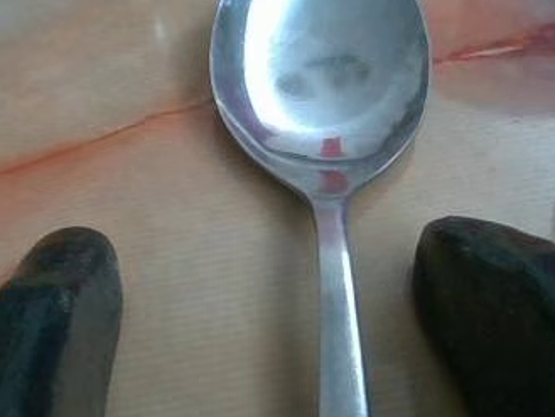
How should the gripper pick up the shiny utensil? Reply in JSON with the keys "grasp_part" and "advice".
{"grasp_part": "handle", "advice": "Close the fingers on both sides of the thin handle, keeping low to the surface because it lies nearly flat."}

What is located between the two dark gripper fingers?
The handle of a spoon.

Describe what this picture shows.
A shiny metal spoon lies on a pale tan surface with a reddish line across it, with two dark gripper fingertips reaching in from the lower left and right.

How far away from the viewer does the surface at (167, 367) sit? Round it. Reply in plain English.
The surface at (167, 367) is at a depth of 0.10 metres.

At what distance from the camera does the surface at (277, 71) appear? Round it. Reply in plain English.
Measured from the camera, the surface at (277, 71) is 0.12 metres away.

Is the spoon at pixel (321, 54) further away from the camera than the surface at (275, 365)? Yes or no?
yes

